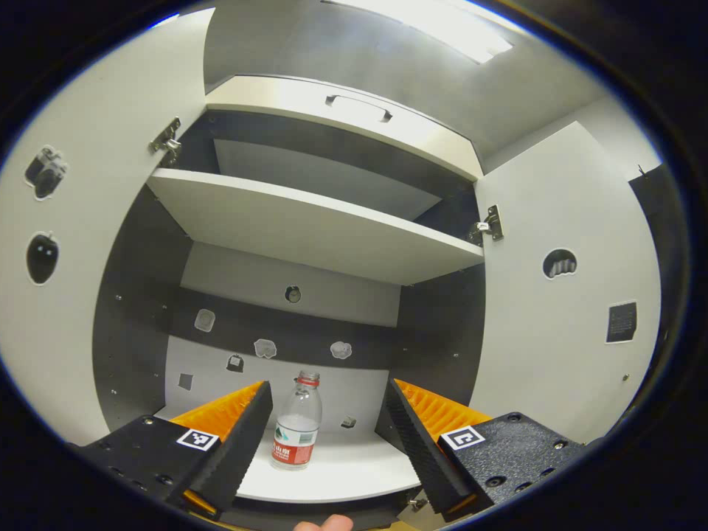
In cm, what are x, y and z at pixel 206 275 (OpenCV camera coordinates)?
(-28.9, 2.2, 40.1)

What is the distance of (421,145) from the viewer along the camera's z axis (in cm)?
31.7

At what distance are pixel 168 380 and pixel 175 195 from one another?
41.1cm

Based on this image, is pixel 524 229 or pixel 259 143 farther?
pixel 259 143

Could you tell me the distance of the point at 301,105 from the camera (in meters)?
0.263

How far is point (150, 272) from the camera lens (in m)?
0.249

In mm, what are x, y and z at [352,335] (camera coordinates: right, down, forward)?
(-2, 166, 476)

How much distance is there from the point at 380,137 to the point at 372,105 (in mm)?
90

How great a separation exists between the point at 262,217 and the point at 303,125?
17.1cm

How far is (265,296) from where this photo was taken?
43.5 centimetres

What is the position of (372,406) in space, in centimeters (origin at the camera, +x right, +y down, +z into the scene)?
(5.2, 36.7, 45.2)

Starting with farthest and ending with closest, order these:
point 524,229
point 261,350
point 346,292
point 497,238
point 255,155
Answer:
point 346,292, point 261,350, point 255,155, point 497,238, point 524,229

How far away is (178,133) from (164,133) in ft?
0.108

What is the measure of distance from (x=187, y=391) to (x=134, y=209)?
407mm

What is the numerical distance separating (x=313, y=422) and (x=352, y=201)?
0.465 metres

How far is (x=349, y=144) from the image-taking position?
0.321m

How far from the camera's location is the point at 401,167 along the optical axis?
0.360m

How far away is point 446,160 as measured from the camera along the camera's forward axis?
32.6 cm

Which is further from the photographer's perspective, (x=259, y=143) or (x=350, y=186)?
(x=350, y=186)

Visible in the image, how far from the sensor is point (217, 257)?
41.5 centimetres

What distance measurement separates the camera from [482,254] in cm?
30.6

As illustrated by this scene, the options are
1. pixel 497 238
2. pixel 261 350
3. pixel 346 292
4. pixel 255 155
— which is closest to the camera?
pixel 497 238
